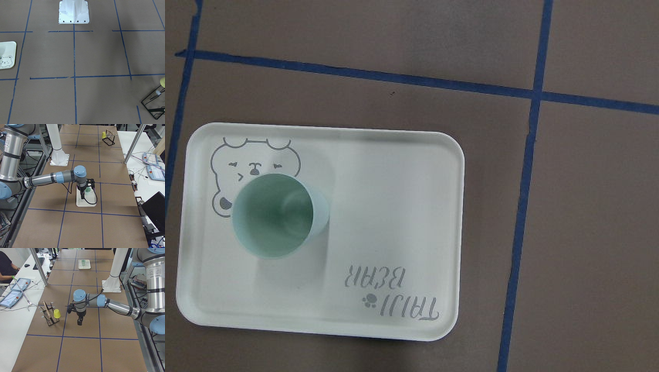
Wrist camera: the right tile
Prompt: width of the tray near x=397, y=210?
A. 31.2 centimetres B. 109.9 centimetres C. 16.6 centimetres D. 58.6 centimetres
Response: A.

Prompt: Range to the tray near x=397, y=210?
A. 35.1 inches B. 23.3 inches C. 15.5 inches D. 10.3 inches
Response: C.

